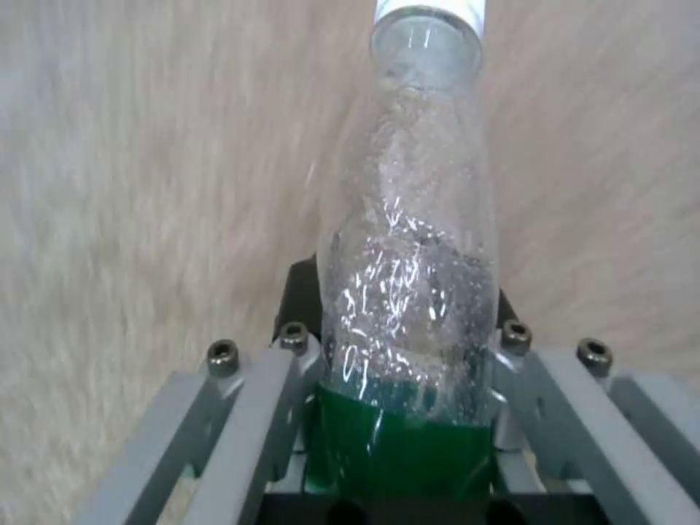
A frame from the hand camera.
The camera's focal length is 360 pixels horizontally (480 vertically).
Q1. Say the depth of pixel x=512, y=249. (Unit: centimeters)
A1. About 18.6 centimeters.

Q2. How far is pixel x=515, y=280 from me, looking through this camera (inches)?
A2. About 7.2 inches.

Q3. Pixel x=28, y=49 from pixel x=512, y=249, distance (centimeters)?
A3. Just about 33.2 centimeters.

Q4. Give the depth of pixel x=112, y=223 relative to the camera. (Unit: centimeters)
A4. The depth is 21.1 centimeters.

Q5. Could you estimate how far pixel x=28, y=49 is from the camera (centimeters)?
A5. 24.6 centimeters or so.

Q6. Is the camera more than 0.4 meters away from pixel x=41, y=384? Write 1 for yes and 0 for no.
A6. 0

